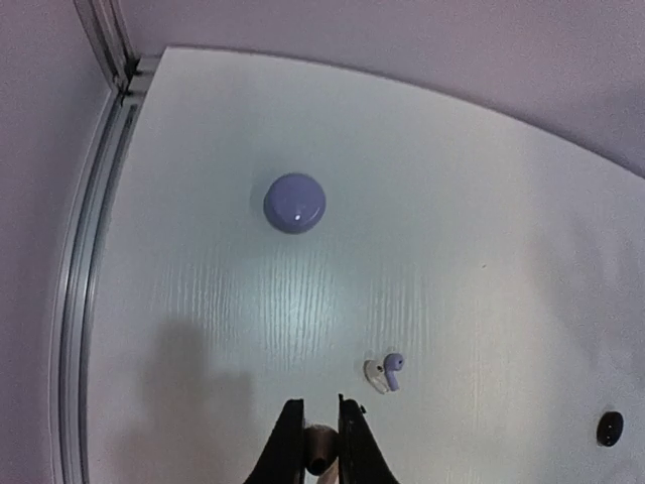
the spot at (180, 205) camera depth (cm): 27
the spot at (126, 364) depth estimate (cm): 23
distance between the spot at (268, 184) and the spot at (90, 130) (cm): 21
nearest to cam (the spot at (390, 134)|the spot at (210, 173)): spot at (210, 173)
camera range to the spot at (90, 130) (cm): 30
